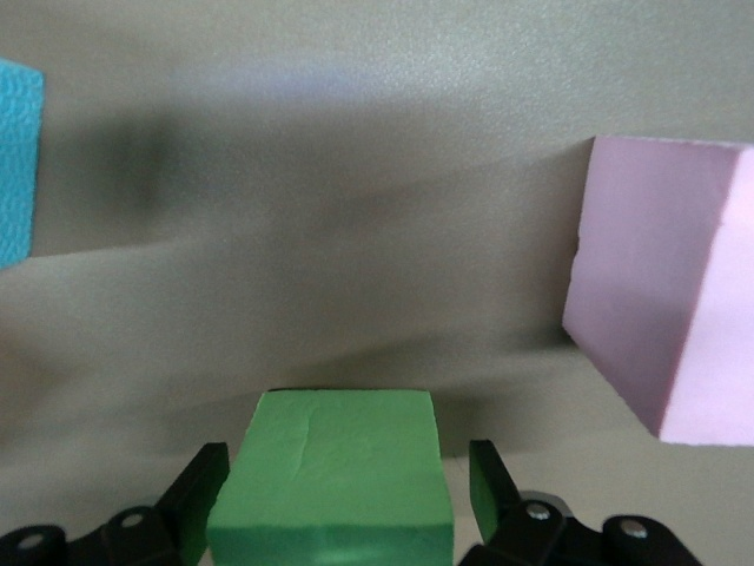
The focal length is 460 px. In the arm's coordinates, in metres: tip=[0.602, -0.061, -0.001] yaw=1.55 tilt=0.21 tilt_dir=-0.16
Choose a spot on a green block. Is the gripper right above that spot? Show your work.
Green block: at (330, 460)
Going straight down, the gripper lands at: (350, 442)
Gap right in the picture: about -0.002 m
Gap up in the picture: about 0.022 m, after correcting for the viewing angle (in raw pixels, the point is below the landing spot)
Picture right, in the arm's axes = (cos(yaw), sin(yaw)) = (cos(1.55), sin(1.55)) = (0.021, 1.000)
Picture up, in the arm's axes = (-sin(yaw), cos(yaw)) = (-1.000, 0.021)
Move = gap right * picture right + gap up * picture up = -0.002 * (0.021, 1.000) + 0.022 * (-1.000, 0.021) = (-0.022, -0.002) m
New position = tip + move = (0.602, -0.061) + (-0.022, -0.002) = (0.580, -0.063) m
Distance to move = sqrt((-0.022)^2 + (-0.002)^2) = 0.022 m
Lined up (within 0.02 m)? 0.022 >= 0.02, so no
